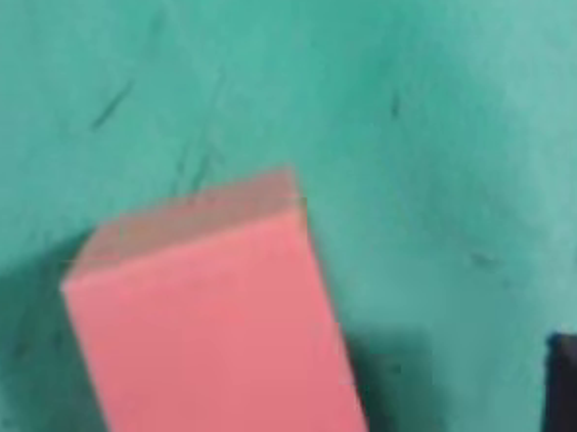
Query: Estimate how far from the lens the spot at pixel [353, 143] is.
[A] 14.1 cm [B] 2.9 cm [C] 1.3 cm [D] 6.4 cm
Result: A
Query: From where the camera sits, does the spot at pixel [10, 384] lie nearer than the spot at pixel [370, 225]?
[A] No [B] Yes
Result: B
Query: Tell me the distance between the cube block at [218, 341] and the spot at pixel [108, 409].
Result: 1.5 cm
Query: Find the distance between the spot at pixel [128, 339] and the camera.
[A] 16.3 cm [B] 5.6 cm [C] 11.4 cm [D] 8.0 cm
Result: C
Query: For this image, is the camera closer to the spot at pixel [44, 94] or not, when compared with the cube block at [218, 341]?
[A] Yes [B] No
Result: B
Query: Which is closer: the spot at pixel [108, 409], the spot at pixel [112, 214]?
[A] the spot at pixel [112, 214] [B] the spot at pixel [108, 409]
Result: B
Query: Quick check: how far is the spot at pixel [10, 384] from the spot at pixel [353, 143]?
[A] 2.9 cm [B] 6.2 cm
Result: B
